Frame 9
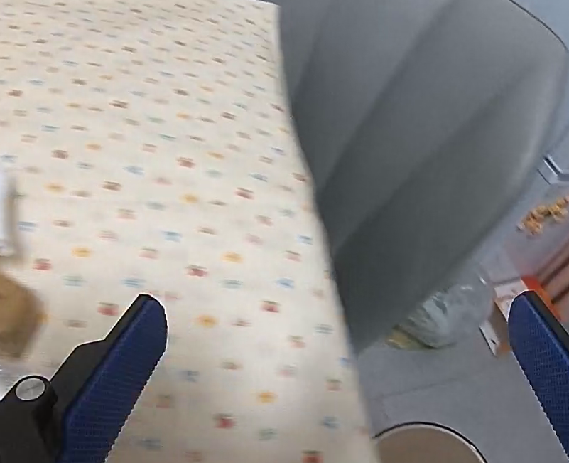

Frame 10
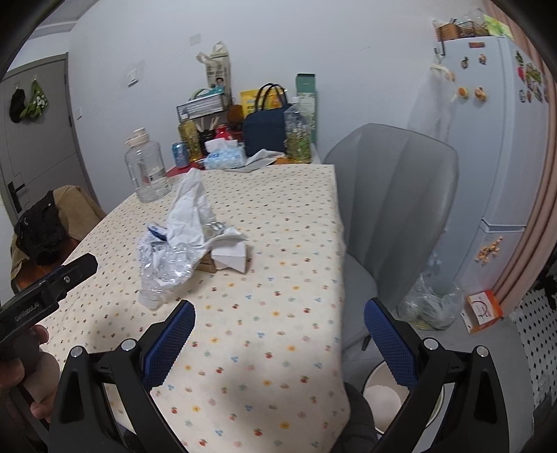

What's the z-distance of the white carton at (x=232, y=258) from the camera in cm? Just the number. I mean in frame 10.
28.6
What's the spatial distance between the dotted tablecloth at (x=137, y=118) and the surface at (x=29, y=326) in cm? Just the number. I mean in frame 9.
18.5
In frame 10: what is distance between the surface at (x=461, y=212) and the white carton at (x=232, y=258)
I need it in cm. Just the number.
108.4
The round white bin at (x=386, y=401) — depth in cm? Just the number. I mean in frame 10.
49.3
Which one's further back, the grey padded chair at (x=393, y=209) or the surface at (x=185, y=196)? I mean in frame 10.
grey padded chair at (x=393, y=209)
